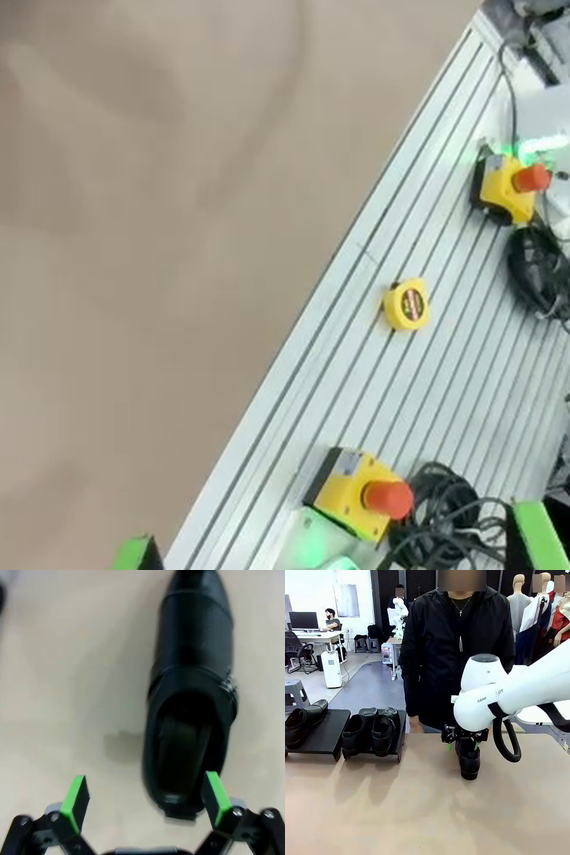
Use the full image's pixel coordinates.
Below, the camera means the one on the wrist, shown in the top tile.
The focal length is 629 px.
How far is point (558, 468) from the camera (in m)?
0.974
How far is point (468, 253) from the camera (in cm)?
84.9
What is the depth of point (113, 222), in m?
0.400
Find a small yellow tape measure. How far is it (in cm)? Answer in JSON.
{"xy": [406, 302], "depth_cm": 74.6}
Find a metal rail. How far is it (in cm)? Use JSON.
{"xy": [410, 397], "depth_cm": 76.7}
